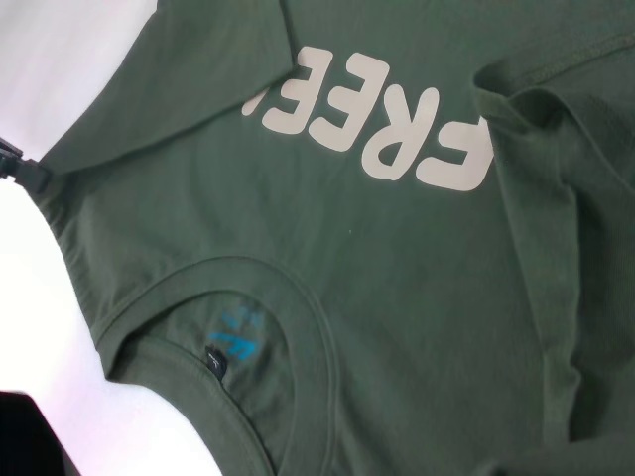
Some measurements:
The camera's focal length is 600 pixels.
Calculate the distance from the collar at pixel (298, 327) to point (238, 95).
173 mm
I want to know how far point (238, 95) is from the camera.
397 mm
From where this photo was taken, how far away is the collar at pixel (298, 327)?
305 mm
